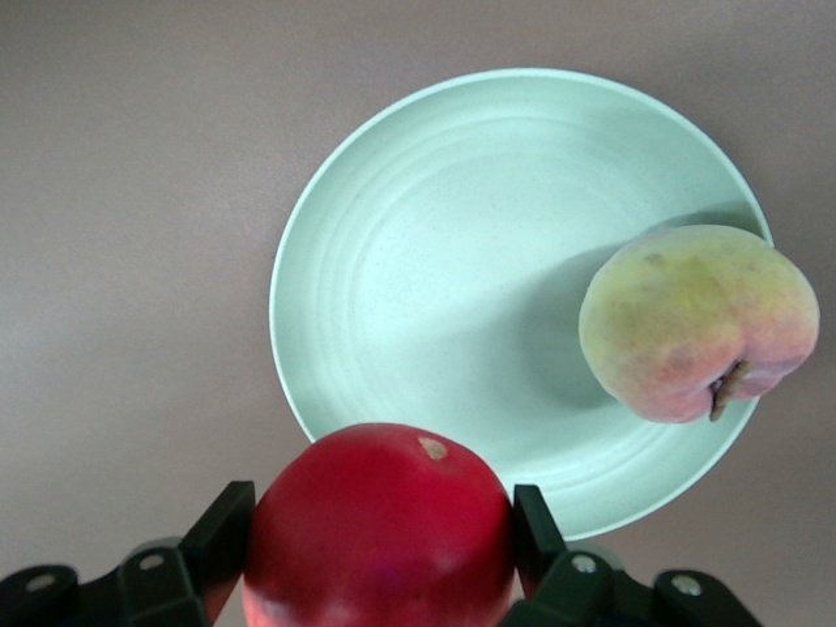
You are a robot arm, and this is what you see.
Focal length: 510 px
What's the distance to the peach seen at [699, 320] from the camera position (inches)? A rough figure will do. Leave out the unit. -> 7
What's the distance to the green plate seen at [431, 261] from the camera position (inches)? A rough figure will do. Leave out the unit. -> 10
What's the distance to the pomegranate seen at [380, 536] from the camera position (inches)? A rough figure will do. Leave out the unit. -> 5
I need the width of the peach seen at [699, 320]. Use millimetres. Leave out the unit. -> 79
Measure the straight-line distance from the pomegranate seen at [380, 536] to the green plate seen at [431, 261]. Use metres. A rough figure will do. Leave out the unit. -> 0.15
